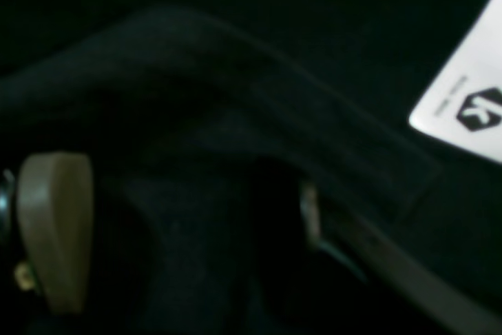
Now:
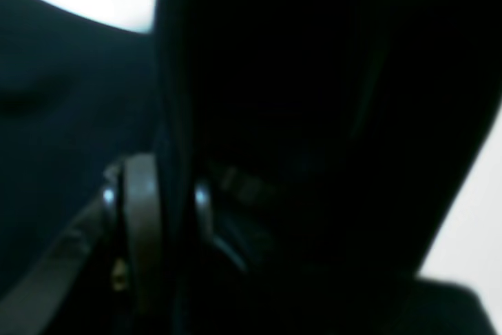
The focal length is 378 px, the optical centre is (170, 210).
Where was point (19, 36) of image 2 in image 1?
out of view
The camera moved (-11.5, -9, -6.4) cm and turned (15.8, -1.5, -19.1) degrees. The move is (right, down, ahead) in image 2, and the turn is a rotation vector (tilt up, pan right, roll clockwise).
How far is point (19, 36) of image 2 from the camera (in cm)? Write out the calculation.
Same point in image 1: out of view, so can't triangulate
Estimated depth ~ 20.4 cm
